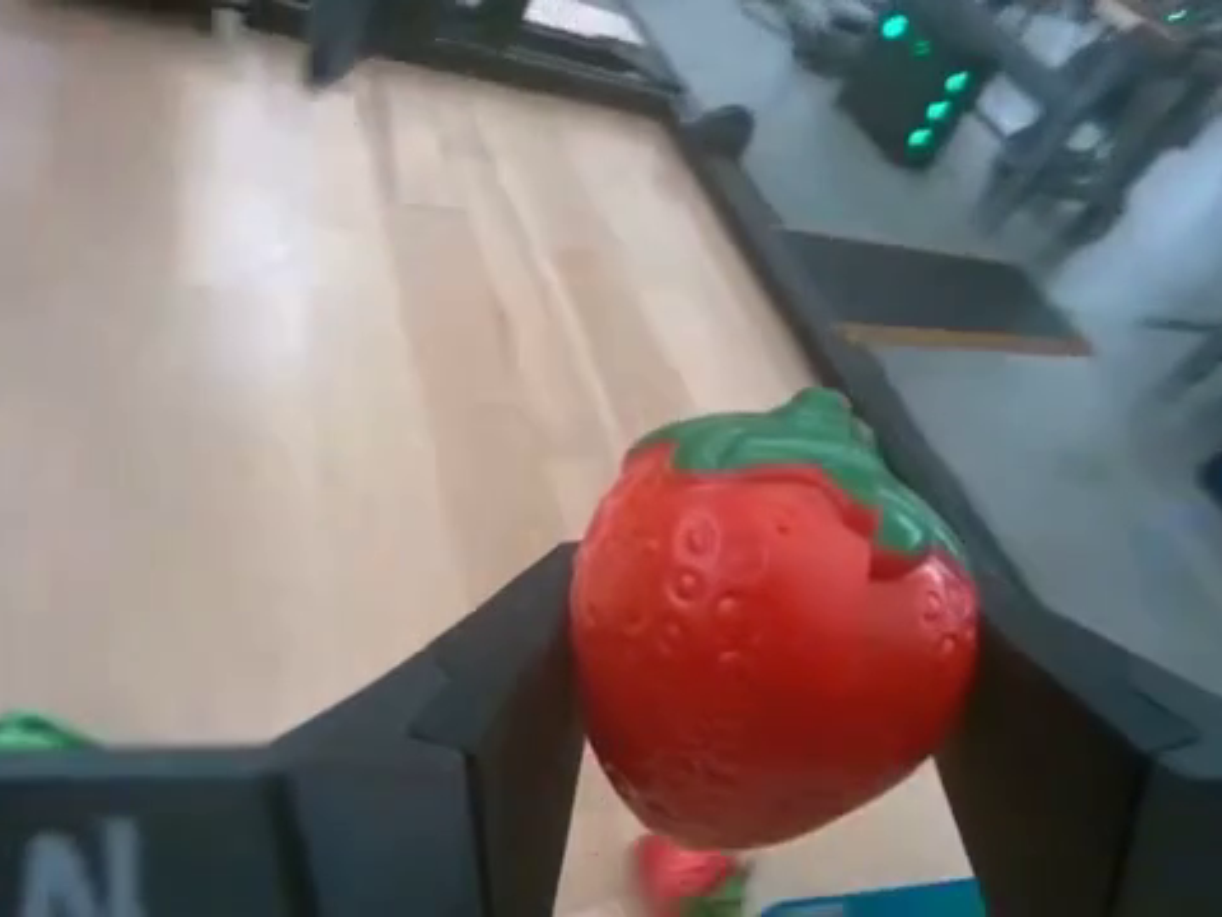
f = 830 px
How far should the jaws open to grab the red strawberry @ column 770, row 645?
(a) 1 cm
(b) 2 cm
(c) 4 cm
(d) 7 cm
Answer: c
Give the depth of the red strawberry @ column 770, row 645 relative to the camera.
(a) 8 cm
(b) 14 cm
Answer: a
